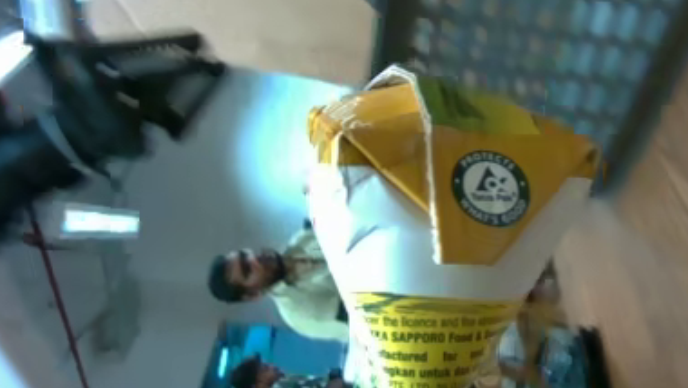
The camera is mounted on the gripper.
### Okay, pixel (654, 332) versus pixel (361, 196): which one's closer to the camera?
(A) pixel (361, 196)
(B) pixel (654, 332)
(A)

### How far from the camera would you say pixel (210, 214) is?
(A) 391 cm
(B) 244 cm
(A)

### how far away is pixel (210, 214) from pixel (361, 303)
(A) 392 cm
(B) 859 cm
(C) 1884 cm
(A)

### Identify the one closer to the camera: pixel (361, 303) or pixel (578, 113).
(A) pixel (578, 113)
(B) pixel (361, 303)
(B)

### is pixel (623, 205) closer than 40 cm to the camera
(A) Yes
(B) No
(B)

